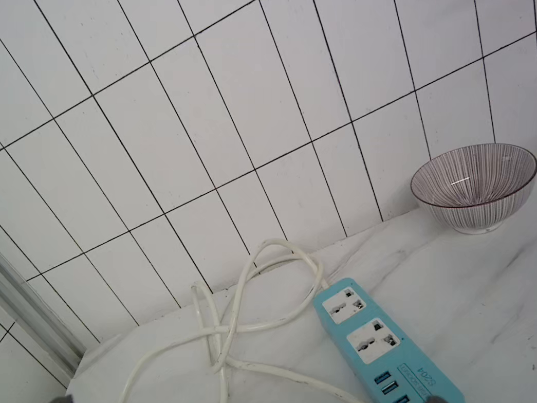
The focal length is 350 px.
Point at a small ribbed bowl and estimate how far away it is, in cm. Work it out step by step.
Position in the image: (474, 185)
Edges: (434, 216), (521, 147)
Span in the image = √((521 − 434)² + (216 − 147)²) = 111 px
True span ≈ 11.2 cm
Distance from the camera = focal length × true span ÷ span in the image = 350 × 11.2 ÷ 111 = 35.3 cm
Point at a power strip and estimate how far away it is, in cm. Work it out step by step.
Position in the image: (394, 370)
Edges: (362, 383), (416, 345)
Span in the image = √((416 − 362)² + (383 − 345)²) = 66 px
True span ≈ 4.9 cm
Distance from the camera = focal length × true span ÷ span in the image = 350 × 4.9 ÷ 66 = 26.0 cm
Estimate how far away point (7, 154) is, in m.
0.42
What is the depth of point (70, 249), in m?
0.48
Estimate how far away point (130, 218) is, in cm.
46.2
